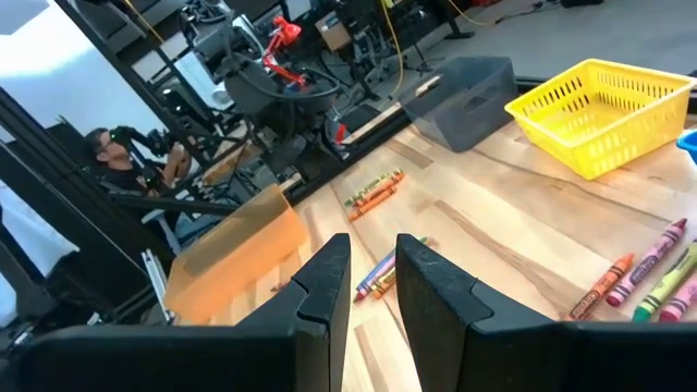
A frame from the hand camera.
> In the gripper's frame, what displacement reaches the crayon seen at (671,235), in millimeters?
230 millimeters right; 64 millimeters down; 139 millimeters forward
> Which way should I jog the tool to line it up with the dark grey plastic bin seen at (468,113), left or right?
right
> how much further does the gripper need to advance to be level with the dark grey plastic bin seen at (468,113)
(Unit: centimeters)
approximately 41.9 centimeters
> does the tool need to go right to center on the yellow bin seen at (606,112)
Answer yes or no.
yes
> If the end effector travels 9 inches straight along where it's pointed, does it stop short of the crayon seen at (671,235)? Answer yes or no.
no
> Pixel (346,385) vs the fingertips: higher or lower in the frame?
lower
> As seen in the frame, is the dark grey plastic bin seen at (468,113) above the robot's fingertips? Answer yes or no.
yes
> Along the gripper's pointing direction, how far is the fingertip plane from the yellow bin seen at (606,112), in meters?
approximately 0.324 meters
